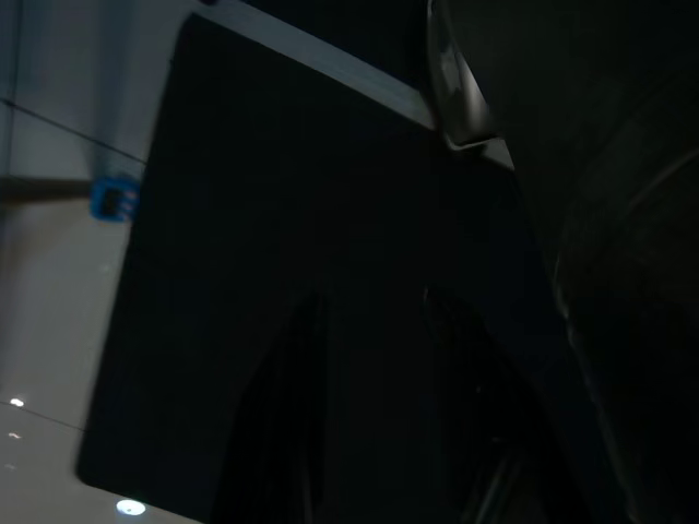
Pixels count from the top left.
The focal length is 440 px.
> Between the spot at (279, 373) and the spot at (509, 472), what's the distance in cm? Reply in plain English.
Going straight from the spot at (279, 373) to the spot at (509, 472) covers 3.9 cm.
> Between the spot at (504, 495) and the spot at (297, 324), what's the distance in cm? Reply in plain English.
Going straight from the spot at (504, 495) to the spot at (297, 324) covers 4.6 cm.
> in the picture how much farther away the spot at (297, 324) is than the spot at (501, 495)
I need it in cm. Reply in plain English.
The extra depth of the spot at (297, 324) over the spot at (501, 495) is 2.2 cm.
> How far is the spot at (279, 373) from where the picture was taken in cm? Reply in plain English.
The camera sees the spot at (279, 373) at a depth of 7.3 cm.
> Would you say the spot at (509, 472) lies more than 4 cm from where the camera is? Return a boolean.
True
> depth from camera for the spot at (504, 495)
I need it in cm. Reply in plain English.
The spot at (504, 495) has a depth from the camera of 6.5 cm.
